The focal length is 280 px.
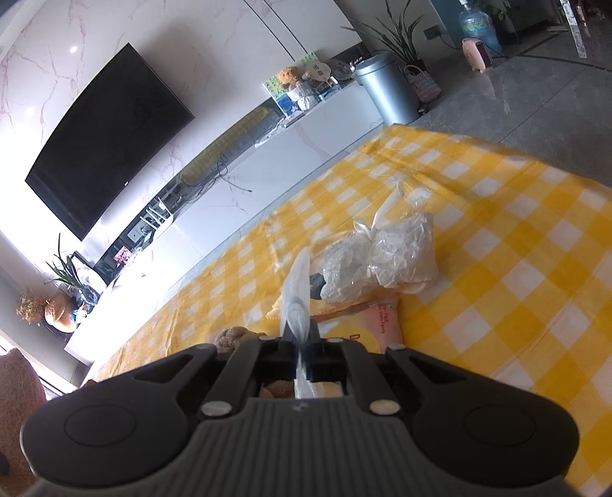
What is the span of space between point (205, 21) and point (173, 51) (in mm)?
277

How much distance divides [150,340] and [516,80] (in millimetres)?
2007

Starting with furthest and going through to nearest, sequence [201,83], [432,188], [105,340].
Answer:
[105,340]
[201,83]
[432,188]

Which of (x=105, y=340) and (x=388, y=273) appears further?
(x=105, y=340)

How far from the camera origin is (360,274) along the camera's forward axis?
22.7 centimetres

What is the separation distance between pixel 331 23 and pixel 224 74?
77.6 cm

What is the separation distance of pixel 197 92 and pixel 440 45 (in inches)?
71.91

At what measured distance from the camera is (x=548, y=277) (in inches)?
6.39

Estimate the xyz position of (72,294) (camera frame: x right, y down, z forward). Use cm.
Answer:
(-196.1, 30.2, 186.9)

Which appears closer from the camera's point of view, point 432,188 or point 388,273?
point 388,273

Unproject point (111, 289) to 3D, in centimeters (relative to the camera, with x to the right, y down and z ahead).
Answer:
(-137.0, 21.7, 173.1)

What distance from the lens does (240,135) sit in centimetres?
170.0

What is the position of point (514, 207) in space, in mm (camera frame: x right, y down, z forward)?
(207, -50, 220)

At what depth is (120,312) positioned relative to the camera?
1.808 meters

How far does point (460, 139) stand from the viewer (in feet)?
1.096

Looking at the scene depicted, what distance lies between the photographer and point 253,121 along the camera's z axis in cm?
167.5

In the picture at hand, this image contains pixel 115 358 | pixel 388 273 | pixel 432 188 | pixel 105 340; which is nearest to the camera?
pixel 388 273

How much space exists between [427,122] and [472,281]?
4.530 ft

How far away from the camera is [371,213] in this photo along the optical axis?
1.125 feet

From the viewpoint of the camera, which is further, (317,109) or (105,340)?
(105,340)

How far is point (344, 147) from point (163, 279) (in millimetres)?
1433

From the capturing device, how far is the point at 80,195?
1460 mm

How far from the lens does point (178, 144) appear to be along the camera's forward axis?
5.245ft
